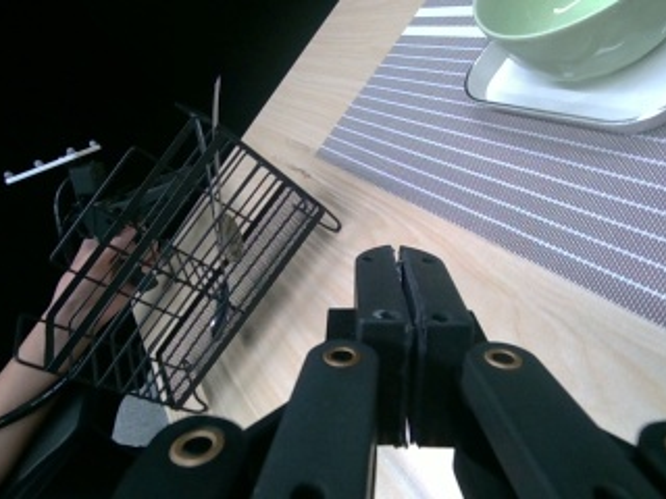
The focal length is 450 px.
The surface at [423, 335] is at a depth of 78 millimeters.
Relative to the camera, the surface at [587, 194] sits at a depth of 246 millimeters.
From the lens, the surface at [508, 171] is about 289 millimeters away.
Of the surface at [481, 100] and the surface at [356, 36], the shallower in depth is the surface at [481, 100].
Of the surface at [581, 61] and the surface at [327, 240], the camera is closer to the surface at [581, 61].
